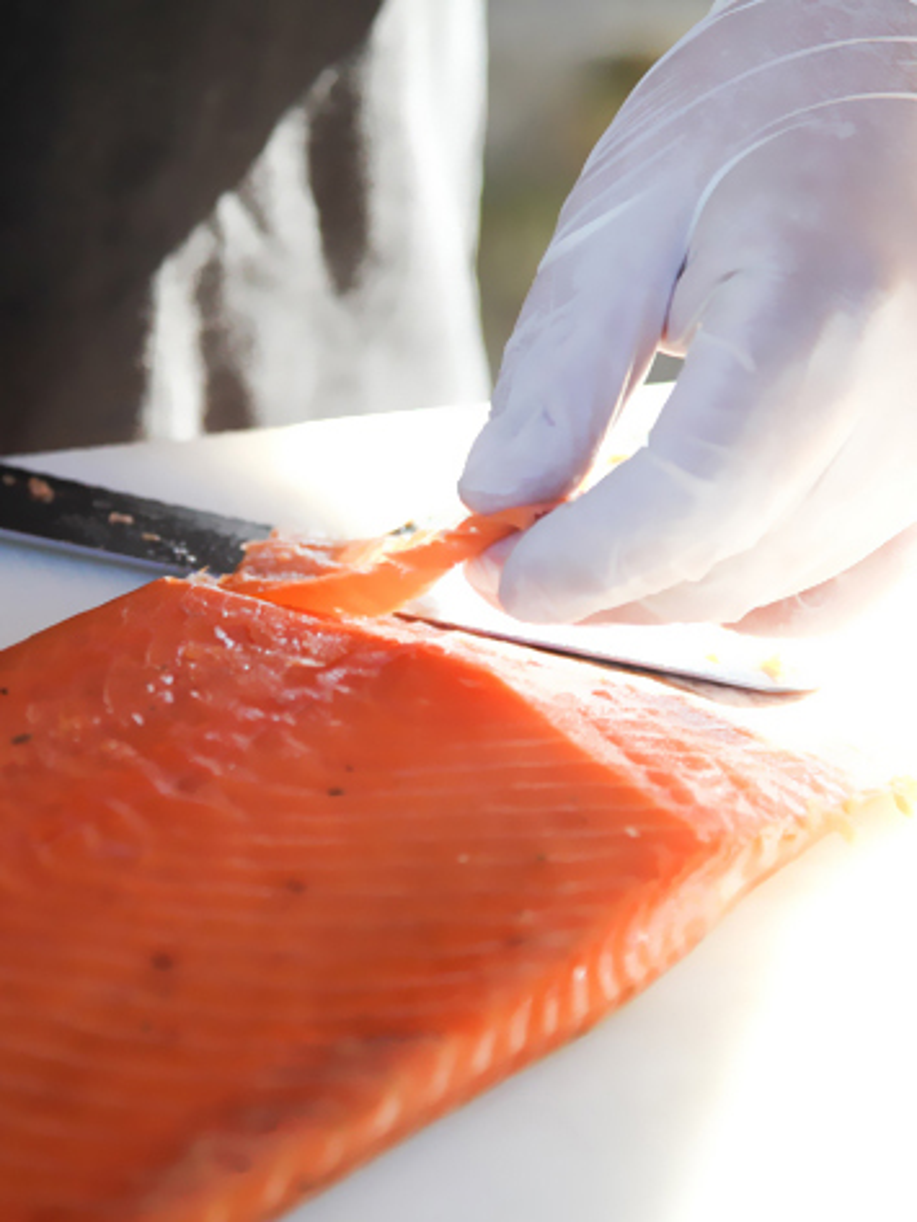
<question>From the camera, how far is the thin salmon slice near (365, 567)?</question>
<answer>~0.319 metres</answer>
